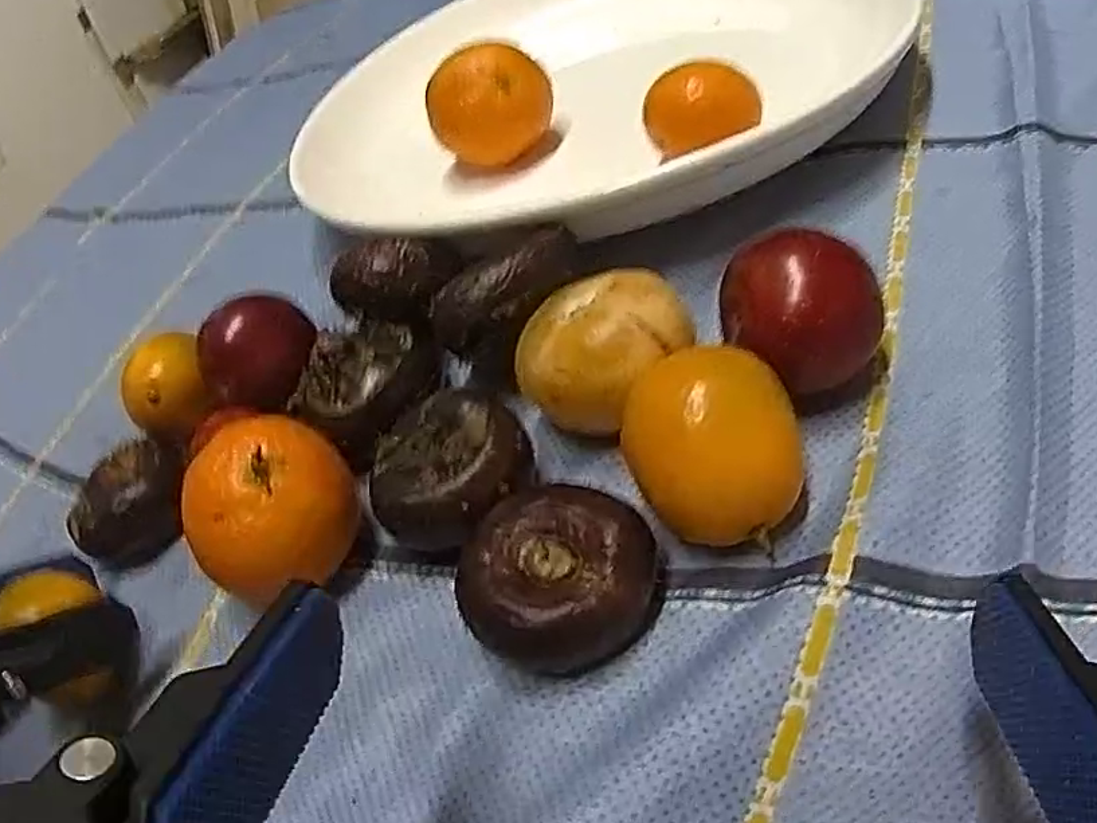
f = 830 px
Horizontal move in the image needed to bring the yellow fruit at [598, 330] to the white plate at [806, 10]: right.
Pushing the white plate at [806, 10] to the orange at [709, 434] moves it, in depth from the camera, closer
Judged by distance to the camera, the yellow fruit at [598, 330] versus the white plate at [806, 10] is closer.
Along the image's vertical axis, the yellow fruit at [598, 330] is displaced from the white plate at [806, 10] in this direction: down.
